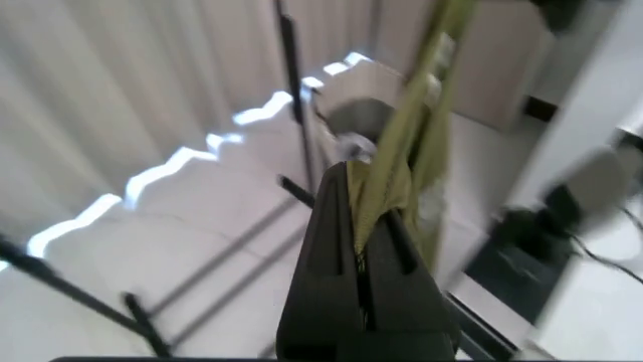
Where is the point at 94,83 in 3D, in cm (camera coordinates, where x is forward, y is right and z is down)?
(113.5, -79.8, -35.0)

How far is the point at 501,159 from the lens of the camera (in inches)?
56.02

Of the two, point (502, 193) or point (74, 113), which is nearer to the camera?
point (74, 113)

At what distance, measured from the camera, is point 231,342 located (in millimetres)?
1009

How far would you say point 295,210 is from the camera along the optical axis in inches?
51.89

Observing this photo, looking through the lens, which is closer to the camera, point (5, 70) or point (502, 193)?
point (5, 70)

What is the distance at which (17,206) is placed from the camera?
1.180 metres

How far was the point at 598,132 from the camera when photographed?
77.6 centimetres

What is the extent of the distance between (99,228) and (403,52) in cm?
163.5

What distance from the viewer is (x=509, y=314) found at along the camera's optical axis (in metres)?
0.567

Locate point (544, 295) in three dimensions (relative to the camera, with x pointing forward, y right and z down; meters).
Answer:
(0.589, 0.407, 0.205)

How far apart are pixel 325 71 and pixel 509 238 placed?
149.3cm

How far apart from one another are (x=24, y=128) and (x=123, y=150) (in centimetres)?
32.8

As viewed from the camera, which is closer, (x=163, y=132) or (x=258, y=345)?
(x=258, y=345)

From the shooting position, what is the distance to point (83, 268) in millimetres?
1213

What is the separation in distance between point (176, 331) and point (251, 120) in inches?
41.61

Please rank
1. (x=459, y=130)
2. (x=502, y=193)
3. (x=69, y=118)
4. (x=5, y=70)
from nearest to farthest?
(x=5, y=70)
(x=69, y=118)
(x=502, y=193)
(x=459, y=130)

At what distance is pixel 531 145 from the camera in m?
1.471

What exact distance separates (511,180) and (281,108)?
1162 millimetres

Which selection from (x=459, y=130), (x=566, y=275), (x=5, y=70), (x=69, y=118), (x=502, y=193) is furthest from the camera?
(x=459, y=130)

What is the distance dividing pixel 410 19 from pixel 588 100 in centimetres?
103.0

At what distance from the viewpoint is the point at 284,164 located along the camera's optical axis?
1495 mm

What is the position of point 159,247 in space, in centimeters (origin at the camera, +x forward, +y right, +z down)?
(125.4, -62.5, 25.2)
